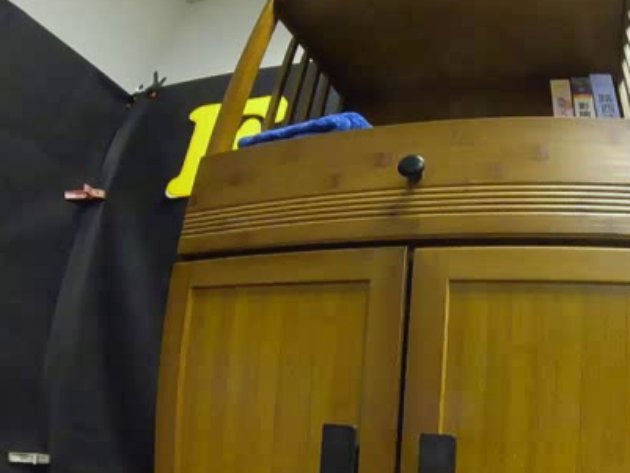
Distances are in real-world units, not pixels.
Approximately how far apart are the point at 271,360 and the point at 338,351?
0.072 meters

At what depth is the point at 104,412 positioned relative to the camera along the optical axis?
3.323ft

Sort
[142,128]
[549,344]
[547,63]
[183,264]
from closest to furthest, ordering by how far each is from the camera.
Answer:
[549,344]
[183,264]
[547,63]
[142,128]

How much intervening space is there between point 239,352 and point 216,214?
185 mm

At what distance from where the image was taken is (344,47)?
93.8 centimetres

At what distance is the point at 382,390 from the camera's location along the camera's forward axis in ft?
1.353

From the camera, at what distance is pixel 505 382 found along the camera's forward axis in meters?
0.370

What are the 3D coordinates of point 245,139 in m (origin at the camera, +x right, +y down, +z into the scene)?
(-0.096, -0.152, 0.671)

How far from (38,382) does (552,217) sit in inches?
41.61

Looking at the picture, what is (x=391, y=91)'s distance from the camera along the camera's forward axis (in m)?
1.047

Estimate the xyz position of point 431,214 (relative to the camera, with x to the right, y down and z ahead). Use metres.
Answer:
(0.107, -0.025, 0.463)

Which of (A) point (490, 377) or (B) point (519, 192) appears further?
(B) point (519, 192)

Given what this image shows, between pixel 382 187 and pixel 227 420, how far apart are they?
303mm

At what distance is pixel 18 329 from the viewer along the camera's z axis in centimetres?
95.0

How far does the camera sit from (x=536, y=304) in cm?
38.6

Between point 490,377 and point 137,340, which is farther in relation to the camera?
point 137,340

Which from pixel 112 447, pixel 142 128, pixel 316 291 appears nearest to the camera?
pixel 316 291

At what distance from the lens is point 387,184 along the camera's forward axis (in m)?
0.499

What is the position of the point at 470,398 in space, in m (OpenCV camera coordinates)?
(0.127, 0.149, 0.377)

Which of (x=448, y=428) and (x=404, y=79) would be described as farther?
(x=404, y=79)

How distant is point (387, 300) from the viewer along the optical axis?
0.445 metres

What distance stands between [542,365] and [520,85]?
77.4 cm

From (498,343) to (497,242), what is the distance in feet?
0.345
